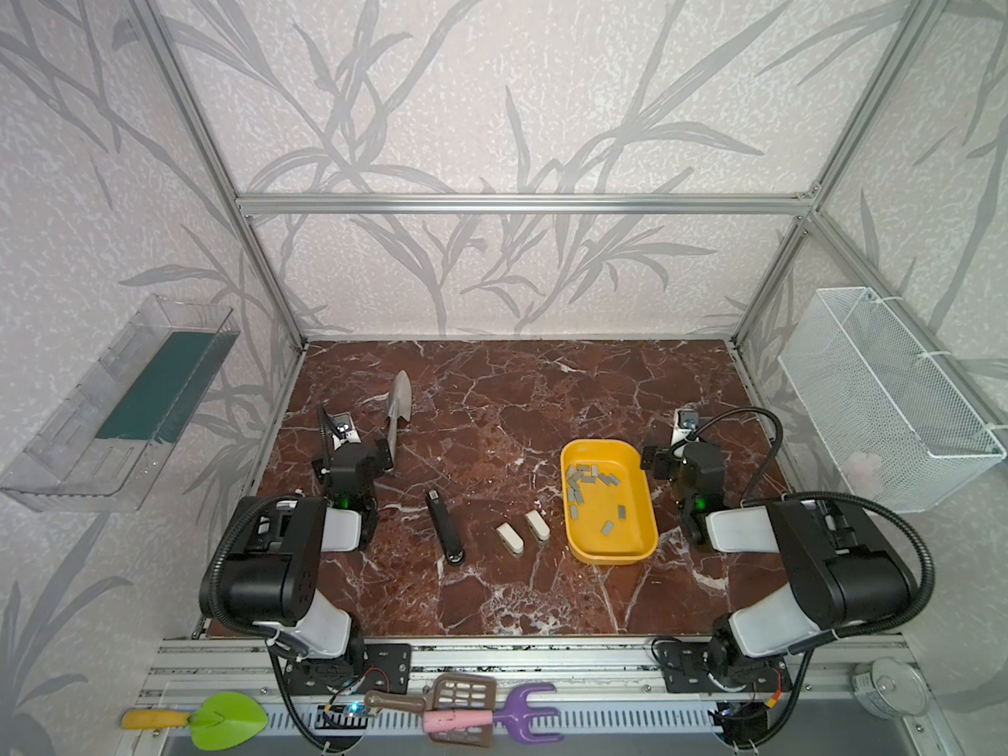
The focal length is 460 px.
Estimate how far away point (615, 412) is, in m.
1.092
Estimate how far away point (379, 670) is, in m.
0.746
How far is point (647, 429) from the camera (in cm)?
106.5
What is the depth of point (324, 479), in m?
0.873
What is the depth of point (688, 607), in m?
0.817
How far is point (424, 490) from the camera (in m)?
0.955
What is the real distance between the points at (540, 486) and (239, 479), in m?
0.654
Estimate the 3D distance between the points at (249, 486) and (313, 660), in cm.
51.0
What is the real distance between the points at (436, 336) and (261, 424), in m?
0.485
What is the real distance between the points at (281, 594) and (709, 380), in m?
1.042
